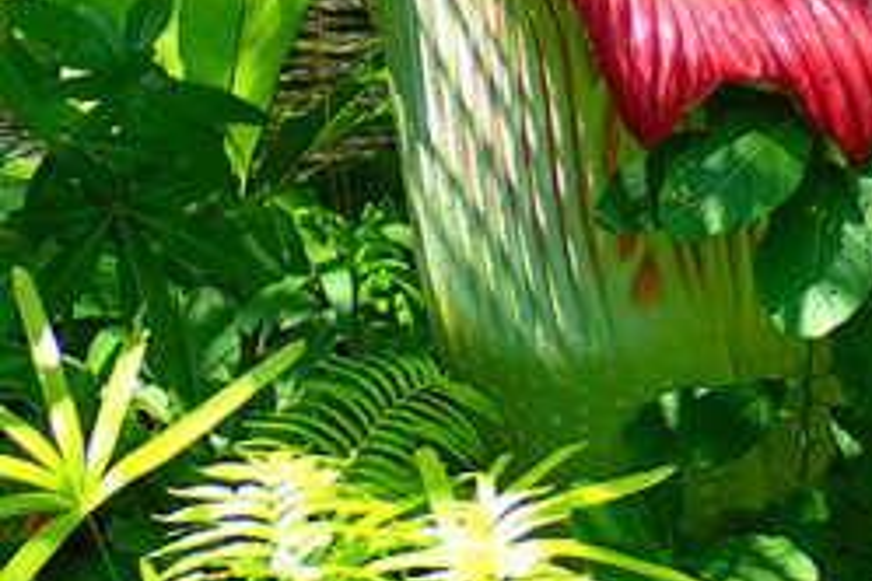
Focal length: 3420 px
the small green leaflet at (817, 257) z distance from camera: 12 ft.
